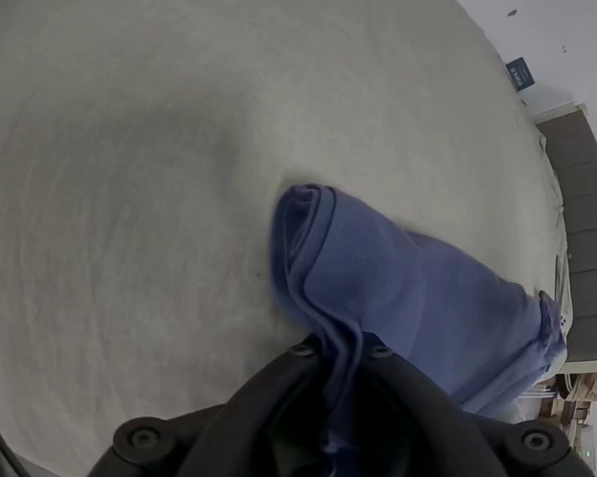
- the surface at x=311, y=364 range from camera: 9 centimeters
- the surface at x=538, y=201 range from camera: 45 centimeters
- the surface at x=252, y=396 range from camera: 7 centimeters
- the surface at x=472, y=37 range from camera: 42 centimeters
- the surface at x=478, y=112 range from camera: 28 centimeters
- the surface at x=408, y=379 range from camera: 7 centimeters
